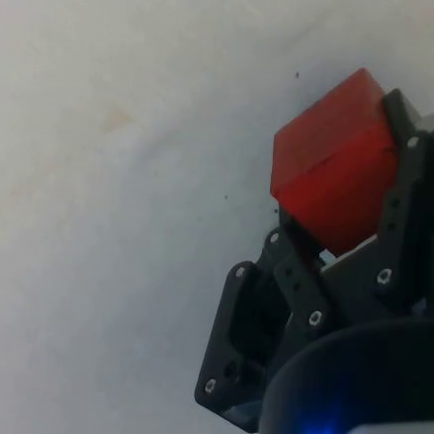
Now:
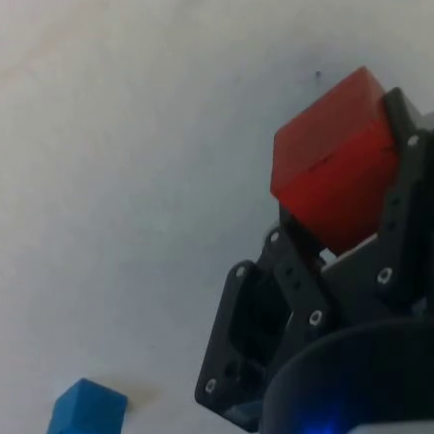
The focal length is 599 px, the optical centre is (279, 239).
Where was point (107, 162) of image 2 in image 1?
[80, 294]
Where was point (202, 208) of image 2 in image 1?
[175, 330]
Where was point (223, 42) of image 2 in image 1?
[183, 189]
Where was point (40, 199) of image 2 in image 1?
[18, 329]
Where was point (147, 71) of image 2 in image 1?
[112, 216]
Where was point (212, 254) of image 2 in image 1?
[189, 370]
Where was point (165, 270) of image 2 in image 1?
[145, 386]
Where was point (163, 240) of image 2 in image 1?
[140, 360]
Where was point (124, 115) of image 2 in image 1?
[93, 254]
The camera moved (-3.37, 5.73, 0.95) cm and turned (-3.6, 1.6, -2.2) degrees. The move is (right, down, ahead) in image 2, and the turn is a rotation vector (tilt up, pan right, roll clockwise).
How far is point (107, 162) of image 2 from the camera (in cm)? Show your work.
Match in image 1: (80, 294)
Lens distortion: small
Without the rotation = (80, 294) rotated by (3.6, -1.6, 2.2) degrees = (61, 249)
Disparity in y = 249 - 162 = 87 px
Pixels from centre = 249 - 239 = 10 px
Depth = (focal length · move down - pixels from centre · move ahead) / disparity = (599 · 5.73 - 10 · 0.95) / 87 = (3432.27 - 9.5) / 87 = 3422.77 / 87 = 39.3 cm
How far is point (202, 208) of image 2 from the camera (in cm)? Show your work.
Match in image 1: (175, 330)
Lens distortion: small
Without the rotation = (175, 330) rotated by (3.6, -1.6, 2.2) degrees = (156, 288)
Disparity in y = 288 - 208 = 80 px
Pixels from centre = 288 - 239 = 49 px
Depth = (focal length · move down - pixels from centre · move ahead) / disparity = (599 · 5.73 - 49 · 0.95) / 80 = (3432.27 - 46.55) / 80 = 3385.72 / 80 = 42.3 cm
